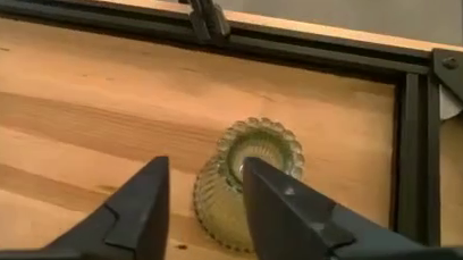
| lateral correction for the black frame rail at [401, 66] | right |
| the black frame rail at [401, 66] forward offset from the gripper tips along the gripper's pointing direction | 14.9 cm |
